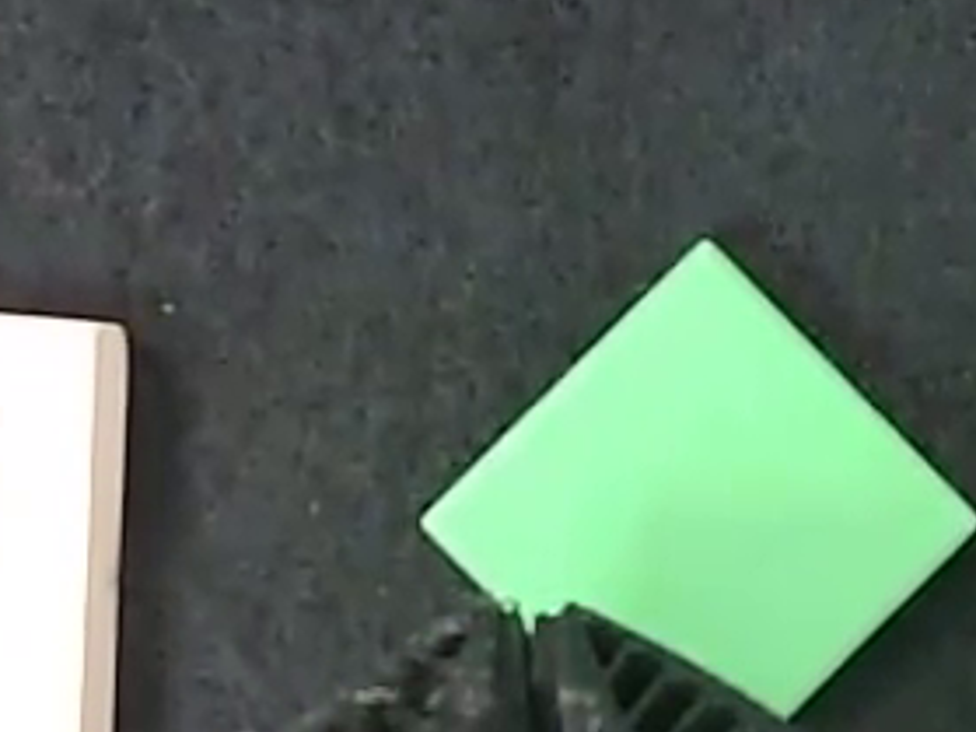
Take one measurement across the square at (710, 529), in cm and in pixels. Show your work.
True size ~ 3.5 cm
Edges: (559, 378), (844, 663)
Size in pixels = sqrt((844 - 559)**2 + (663 - 378)**2) = 403 px
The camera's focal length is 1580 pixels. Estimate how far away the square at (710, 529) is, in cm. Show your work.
Distance from the camera = focal length * true size / size in pixels = 1580 * 3.5 / 403 = 13.7 cm
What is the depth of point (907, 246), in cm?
14.7
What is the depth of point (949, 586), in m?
0.148
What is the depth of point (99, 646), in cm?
14.3
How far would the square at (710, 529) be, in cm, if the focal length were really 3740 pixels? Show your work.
Distance from the camera = focal length * true size / size in pixels = 3740 * 3.5 / 403 = 32.5 cm
